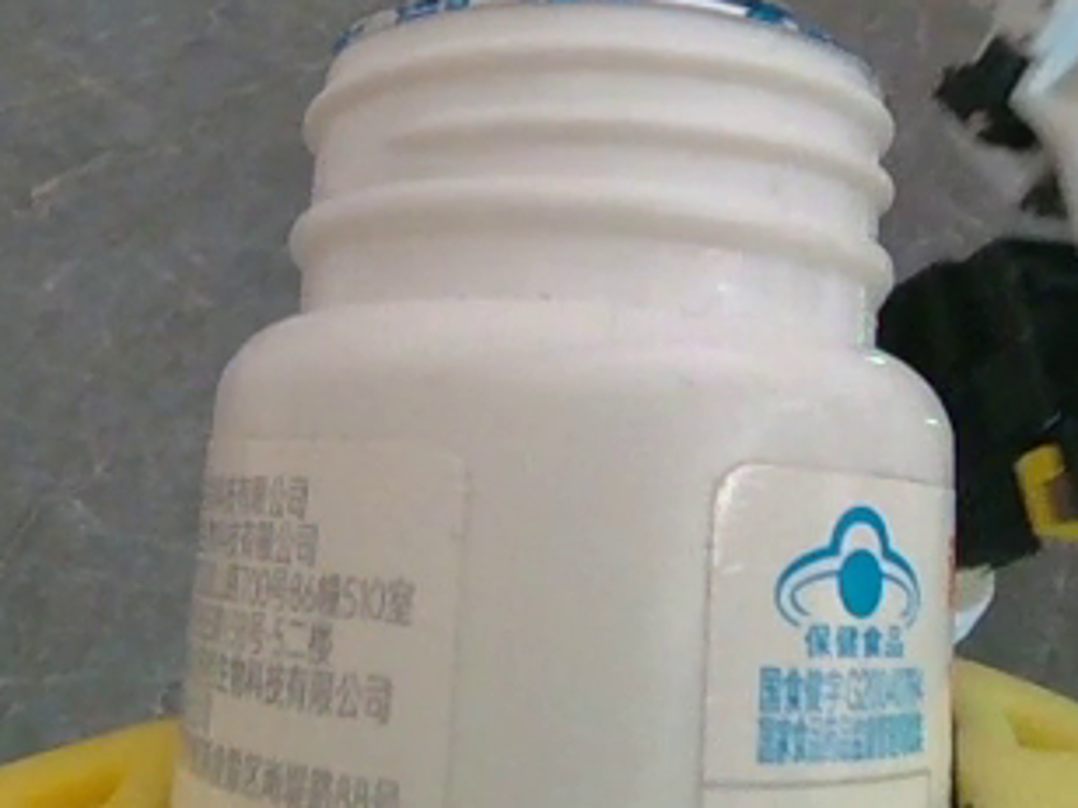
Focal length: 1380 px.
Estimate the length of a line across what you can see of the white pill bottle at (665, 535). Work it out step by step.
Real span ≈ 4.0 cm
Edges: (201, 535), (950, 535)
Span in pixels = 950 − 201 = 749 px
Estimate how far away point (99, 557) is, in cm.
34.3
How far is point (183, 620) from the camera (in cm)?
33.5
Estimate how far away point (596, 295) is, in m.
0.069
